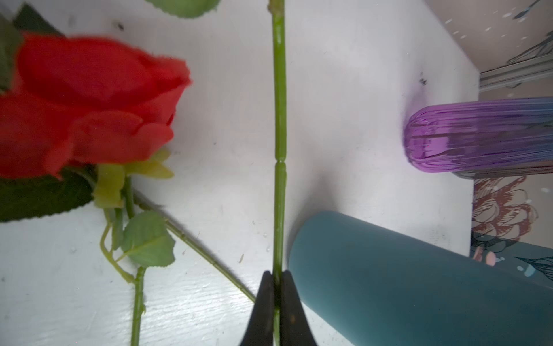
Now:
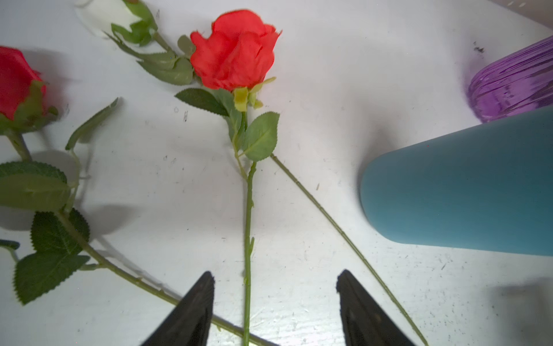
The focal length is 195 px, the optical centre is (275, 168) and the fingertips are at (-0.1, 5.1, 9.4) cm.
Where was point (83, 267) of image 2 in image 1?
out of view
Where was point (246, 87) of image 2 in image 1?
[121, 165]
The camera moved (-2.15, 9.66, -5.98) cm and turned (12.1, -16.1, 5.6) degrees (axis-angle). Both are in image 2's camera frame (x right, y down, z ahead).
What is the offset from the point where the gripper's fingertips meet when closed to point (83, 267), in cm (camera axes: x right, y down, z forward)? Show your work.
In image 1: out of view, so can't triangulate
Estimated depth ≈ 14.8 cm
Right of the camera ≈ -14.6 cm
Down from the camera ≈ 7.1 cm
Offset = (right, down, depth) − fingertips = (-14.6, 7.1, 14.8) − (-0.1, 5.1, 9.4) = (-14.5, 2.0, 5.4) cm
If I closed now, would that point be between the fingertips? no
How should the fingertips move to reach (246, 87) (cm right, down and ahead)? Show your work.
In image 1: (121, 165)
Lens distortion: small
Corrected for the turn = (121, 165) rotated by (-12.1, 16.1, -5.6) degrees = (195, 215)
Shift in y = 215 − 87 = 128 px
Pixels from centre = 215 − 168 = 47 px
Depth = (focal length × move down − pixels from centre × move ahead) ÷ shift = (195 × 9.66 − 47 × (-5.98)) ÷ 128 = (1883.7 − (-281.06)) ÷ 128 = 2164.76 ÷ 128 = 16.9 cm
Right of the camera ≈ -2.5 cm
Down from the camera ≈ -6.6 cm
Offset = (right, down, depth) − fingertips = (-2.5, -6.6, 16.9) − (-0.1, 5.1, 9.4) = (-2.4, -11.7, 7.5) cm
If I closed now, would that point be between the fingertips? no
